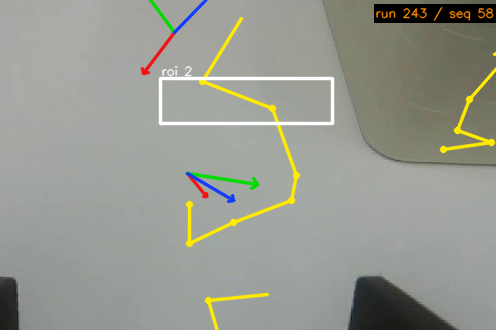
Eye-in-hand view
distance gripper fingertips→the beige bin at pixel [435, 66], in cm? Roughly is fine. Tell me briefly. The fingertips are 33 cm from the beige bin at pixel [435, 66].
